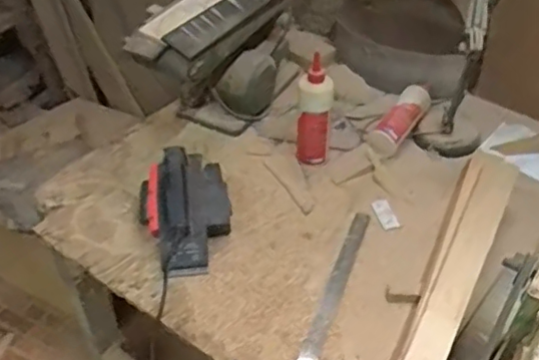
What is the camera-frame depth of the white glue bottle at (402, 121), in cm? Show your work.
Opposite edges: (425, 88), (375, 152)
Real span across the line of sight ≈ 17.3 cm
Apparent span = √((425 - 375)² + (152 - 88)²) = 81 px
Focal length ≈ 590 px
Depth = focal length · real span / apparent span = 590 · 17.3 / 81 = 126.0 cm
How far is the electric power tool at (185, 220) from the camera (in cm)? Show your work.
Opposite edges: (180, 147), (180, 276)
Real span across the line of sight ≈ 22.3 cm
Apparent span = 276 - 147 = 129 px
Depth = focal length · real span / apparent span = 590 · 22.3 / 129 = 102.0 cm
